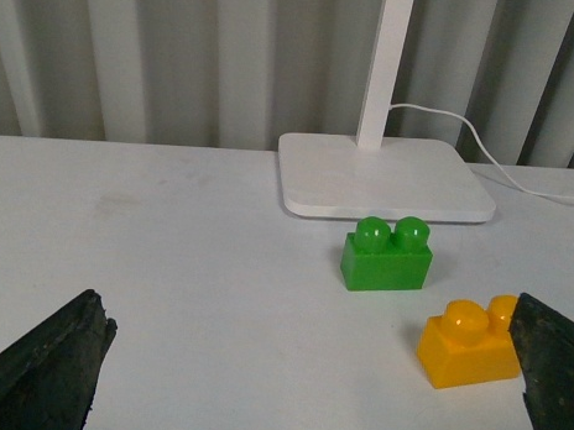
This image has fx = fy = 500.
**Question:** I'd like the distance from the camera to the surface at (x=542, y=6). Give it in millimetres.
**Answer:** 570

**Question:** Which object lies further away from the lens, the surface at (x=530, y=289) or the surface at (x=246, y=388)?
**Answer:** surface at (x=530, y=289)

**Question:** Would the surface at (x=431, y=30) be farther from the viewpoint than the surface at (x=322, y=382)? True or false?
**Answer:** True.

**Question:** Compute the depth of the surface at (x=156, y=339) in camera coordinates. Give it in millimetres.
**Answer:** 351

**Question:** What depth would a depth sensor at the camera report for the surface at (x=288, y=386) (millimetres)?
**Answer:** 327

